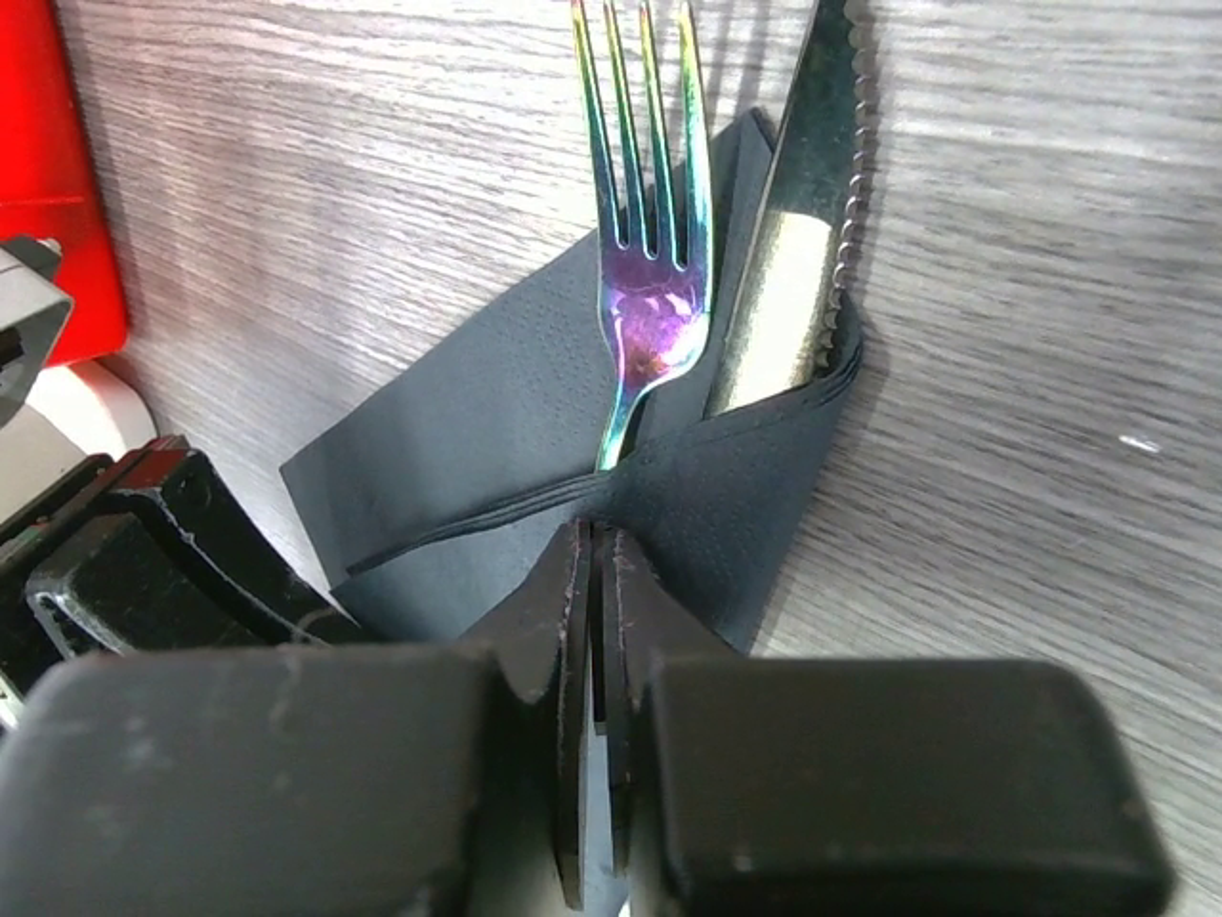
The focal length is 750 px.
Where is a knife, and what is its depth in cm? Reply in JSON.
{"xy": [795, 276], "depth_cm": 10.8}
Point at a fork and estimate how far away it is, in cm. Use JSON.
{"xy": [655, 287], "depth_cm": 12.3}
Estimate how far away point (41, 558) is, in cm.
14.5
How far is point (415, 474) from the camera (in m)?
0.19
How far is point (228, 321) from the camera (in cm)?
23.6
